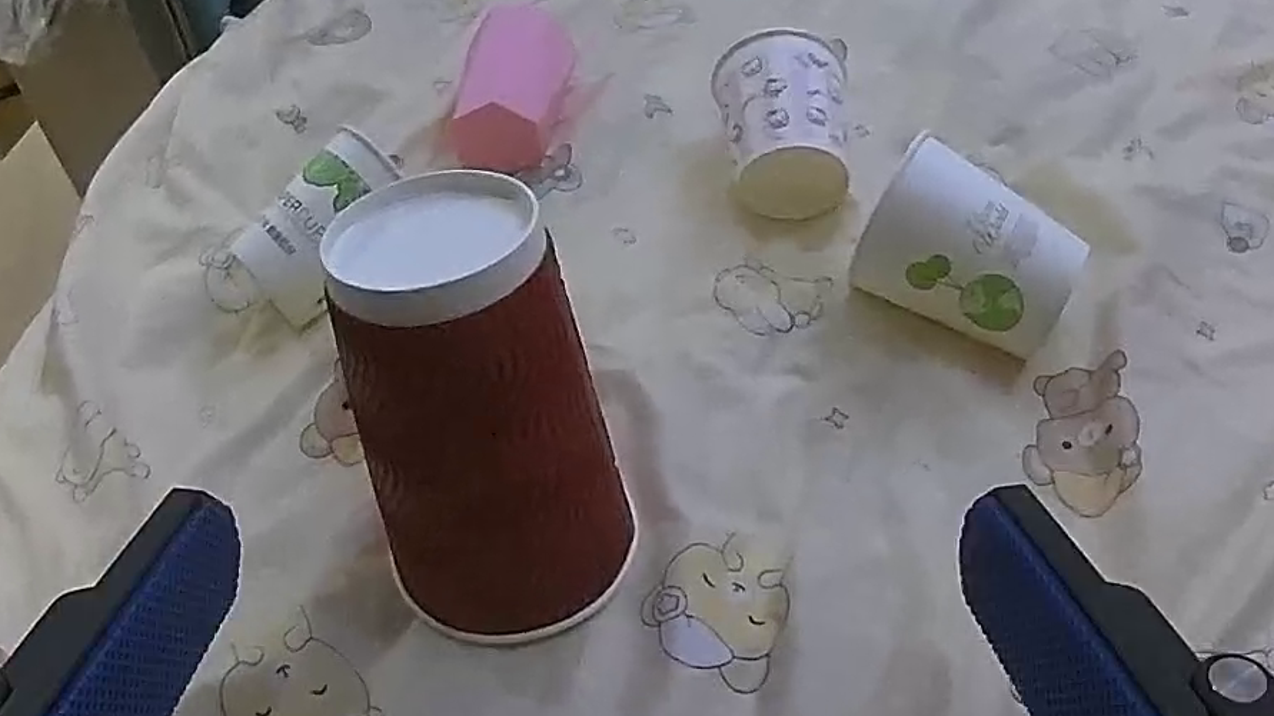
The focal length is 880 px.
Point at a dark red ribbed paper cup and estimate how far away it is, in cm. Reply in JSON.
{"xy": [462, 356], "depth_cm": 21.5}
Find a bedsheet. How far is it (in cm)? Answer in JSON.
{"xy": [1264, 33], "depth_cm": 43.1}
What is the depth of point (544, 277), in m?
0.225
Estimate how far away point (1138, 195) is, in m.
0.358
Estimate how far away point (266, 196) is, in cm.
48.1
